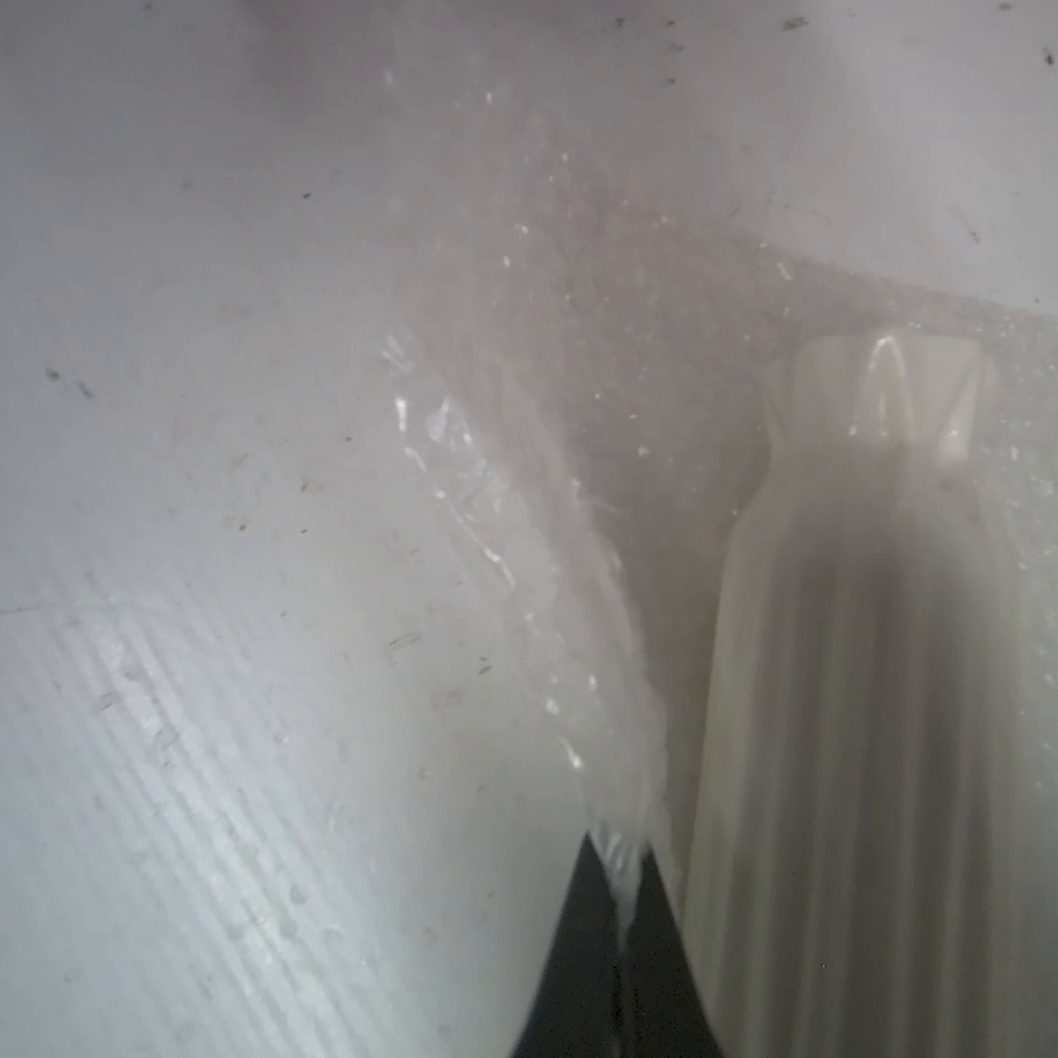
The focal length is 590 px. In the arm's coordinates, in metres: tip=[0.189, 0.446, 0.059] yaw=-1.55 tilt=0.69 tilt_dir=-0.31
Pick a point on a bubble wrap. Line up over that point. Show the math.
Bubble wrap: pixel (593, 317)
Where the gripper would land: (565, 790)
Error right in the picture ≈ 0.004 m
Error up in the picture ≈ 0.111 m
Picture right, in the arm's axes = (cos(yaw), sin(yaw)) = (cos(-1.55), sin(-1.55)) = (0.021, -1.000)
Picture up, in the arm's axes = (-sin(yaw), cos(yaw)) = (1.000, 0.021)
Move = error right × picture right + error up × picture up = 0.004 × (0.021, -1.000) + 0.111 × (1.000, 0.021) = (0.111, -0.002) m
Target = tip + move = (0.189, 0.446) + (0.111, -0.002) = (0.300, 0.444) m
Length of the move = √(0.111² + (-0.002)²) = 0.111 m
Lined up to begin with (within 0.02 m)? 0.111 ≥ 0.02, so no
